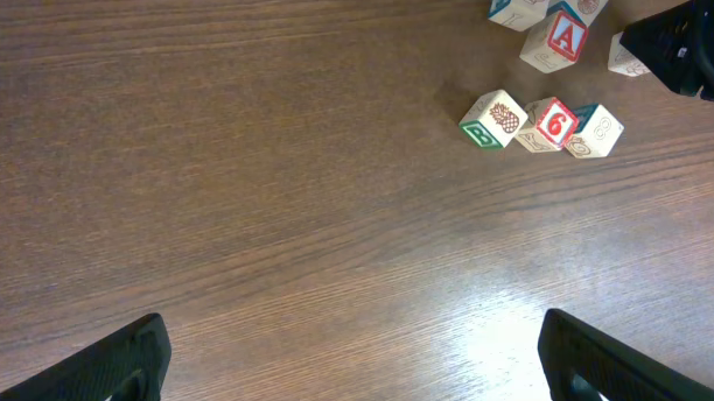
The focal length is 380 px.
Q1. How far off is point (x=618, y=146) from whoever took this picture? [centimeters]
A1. 33.2 cm, roughly.

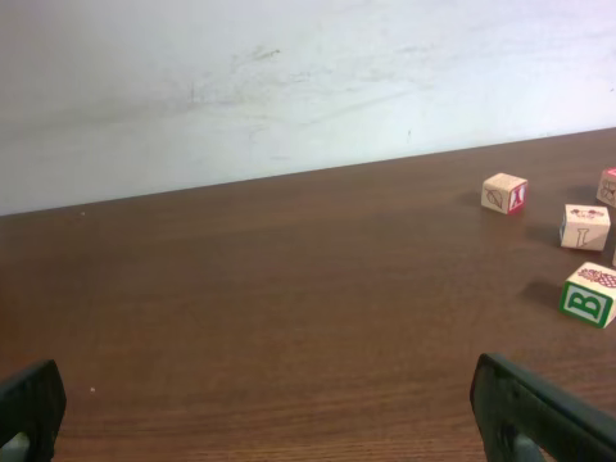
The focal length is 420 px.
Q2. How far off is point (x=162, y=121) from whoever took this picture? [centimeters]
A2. 57.6 cm, roughly.

